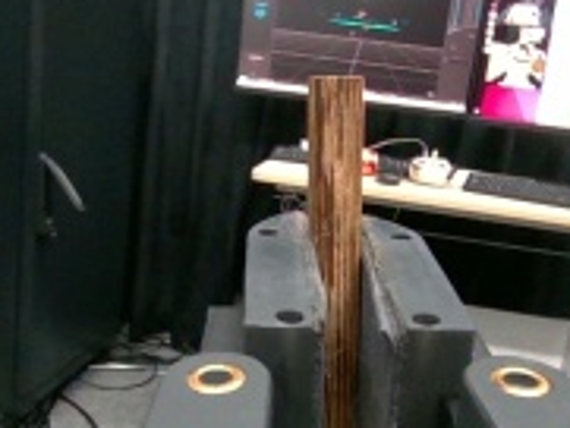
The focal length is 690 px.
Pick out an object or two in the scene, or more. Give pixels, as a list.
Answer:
- wooden chopstick [335,347]

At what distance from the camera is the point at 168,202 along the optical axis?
7.031 ft

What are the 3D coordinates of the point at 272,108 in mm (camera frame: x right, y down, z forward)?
(-38, -307, 2028)

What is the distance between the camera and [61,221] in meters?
1.67

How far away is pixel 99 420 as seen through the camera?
70.32 inches

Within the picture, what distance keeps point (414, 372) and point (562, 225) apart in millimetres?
1421

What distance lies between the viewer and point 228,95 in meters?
2.04

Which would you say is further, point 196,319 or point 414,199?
point 196,319

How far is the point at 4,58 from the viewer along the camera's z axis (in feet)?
4.74

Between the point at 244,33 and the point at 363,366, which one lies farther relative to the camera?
the point at 244,33

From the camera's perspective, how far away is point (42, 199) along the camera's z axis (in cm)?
154.0

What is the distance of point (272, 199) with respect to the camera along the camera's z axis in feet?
6.83

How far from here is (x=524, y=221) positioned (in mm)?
1403

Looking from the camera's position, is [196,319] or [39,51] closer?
[39,51]

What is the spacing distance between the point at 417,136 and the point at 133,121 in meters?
0.81

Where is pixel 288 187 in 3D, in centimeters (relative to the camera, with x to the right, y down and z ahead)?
(0.6, -5.5, 146.4)

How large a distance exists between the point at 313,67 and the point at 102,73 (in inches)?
21.16

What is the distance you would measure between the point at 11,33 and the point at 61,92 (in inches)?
6.99
